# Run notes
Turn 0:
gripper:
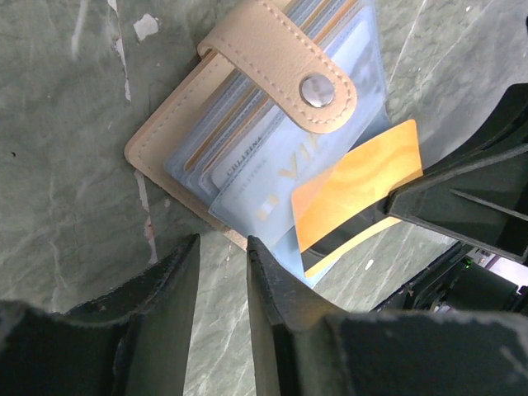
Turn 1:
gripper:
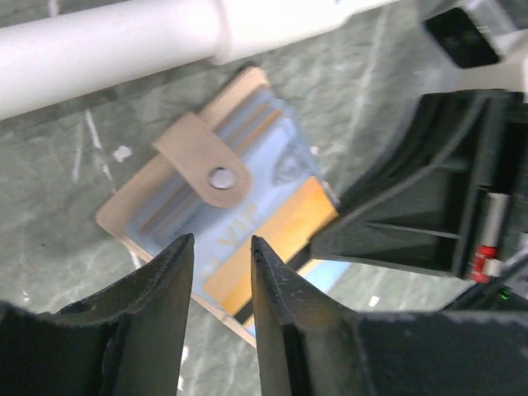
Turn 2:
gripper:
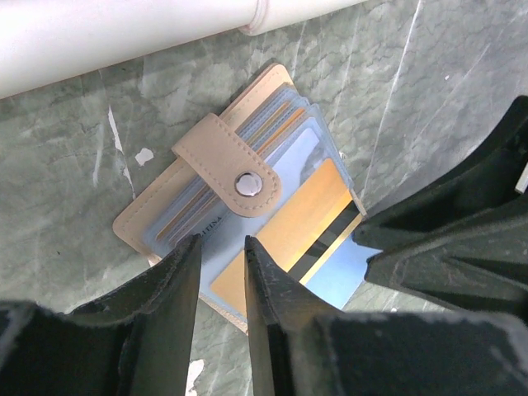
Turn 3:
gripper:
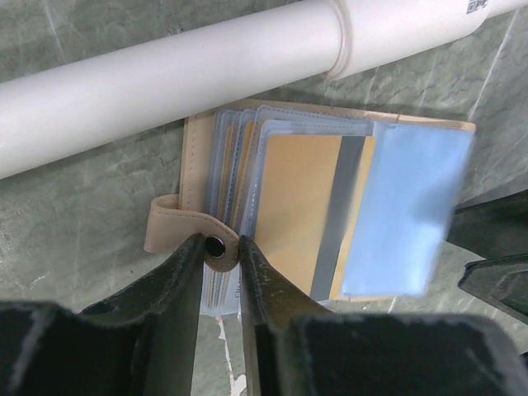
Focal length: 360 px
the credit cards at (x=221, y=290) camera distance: 16 cm
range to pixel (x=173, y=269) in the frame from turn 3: 10 cm
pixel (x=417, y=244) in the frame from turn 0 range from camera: 35 cm
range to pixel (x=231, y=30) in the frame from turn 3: 11 cm
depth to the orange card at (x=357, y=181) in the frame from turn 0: 18 cm
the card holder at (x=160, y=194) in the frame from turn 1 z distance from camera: 16 cm
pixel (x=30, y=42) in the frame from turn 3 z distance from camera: 11 cm
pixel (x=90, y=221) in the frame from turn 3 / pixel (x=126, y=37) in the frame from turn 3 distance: 7 cm
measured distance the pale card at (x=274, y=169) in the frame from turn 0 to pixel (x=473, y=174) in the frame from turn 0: 13 cm
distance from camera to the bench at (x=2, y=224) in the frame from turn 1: 13 cm
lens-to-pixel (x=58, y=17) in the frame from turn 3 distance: 11 cm
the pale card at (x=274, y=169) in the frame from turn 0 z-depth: 13 cm
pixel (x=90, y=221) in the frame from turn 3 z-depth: 14 cm
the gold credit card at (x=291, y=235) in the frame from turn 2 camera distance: 18 cm
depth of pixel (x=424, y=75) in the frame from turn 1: 25 cm
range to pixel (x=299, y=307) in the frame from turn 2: 8 cm
